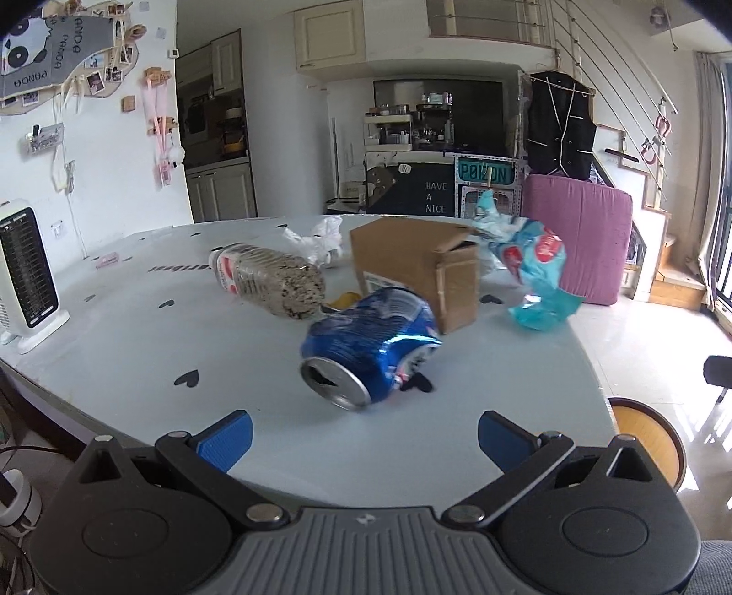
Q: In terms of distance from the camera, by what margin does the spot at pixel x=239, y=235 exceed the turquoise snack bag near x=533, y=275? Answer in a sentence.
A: Compared with the turquoise snack bag near x=533, y=275, the spot at pixel x=239, y=235 is farther from the lens by 323 millimetres.
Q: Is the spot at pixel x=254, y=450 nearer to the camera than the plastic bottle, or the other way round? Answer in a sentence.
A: Comparing how far the plastic bottle and the spot at pixel x=254, y=450 are from the camera, the nearer is the spot at pixel x=254, y=450.
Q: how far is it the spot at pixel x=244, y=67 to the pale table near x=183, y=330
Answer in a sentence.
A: From the spot at pixel x=244, y=67 to the pale table near x=183, y=330 it is 2436 millimetres.
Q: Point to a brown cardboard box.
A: x=417, y=268
